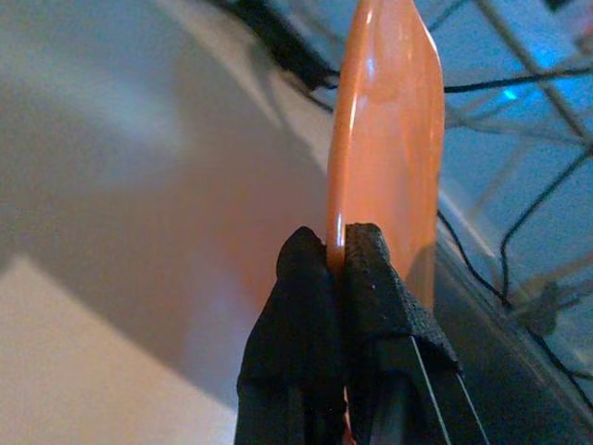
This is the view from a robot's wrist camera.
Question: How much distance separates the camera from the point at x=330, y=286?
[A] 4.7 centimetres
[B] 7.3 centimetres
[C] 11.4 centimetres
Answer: [B] 7.3 centimetres

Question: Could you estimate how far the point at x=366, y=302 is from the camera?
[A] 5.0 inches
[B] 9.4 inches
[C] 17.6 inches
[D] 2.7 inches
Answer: [D] 2.7 inches

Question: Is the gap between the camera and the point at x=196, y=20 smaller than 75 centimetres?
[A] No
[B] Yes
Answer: [B] Yes

